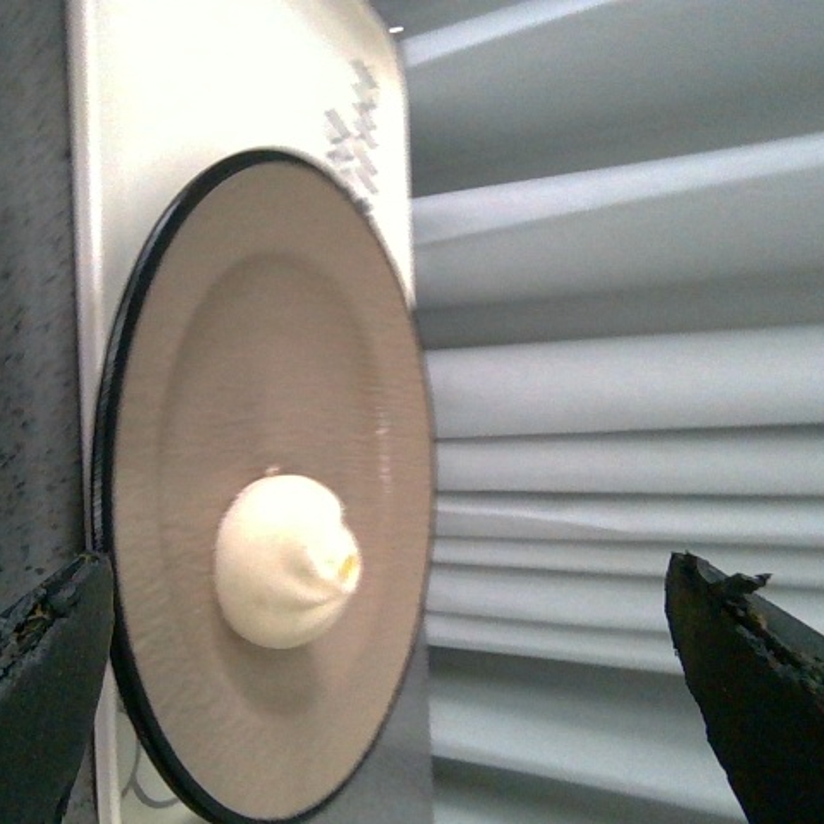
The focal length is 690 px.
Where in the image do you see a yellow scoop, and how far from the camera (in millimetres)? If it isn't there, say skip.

skip

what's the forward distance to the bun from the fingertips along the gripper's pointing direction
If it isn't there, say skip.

87 mm.

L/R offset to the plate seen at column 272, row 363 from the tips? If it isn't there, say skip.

Left: 27 mm.

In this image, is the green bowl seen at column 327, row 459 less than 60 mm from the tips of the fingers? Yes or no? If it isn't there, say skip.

skip

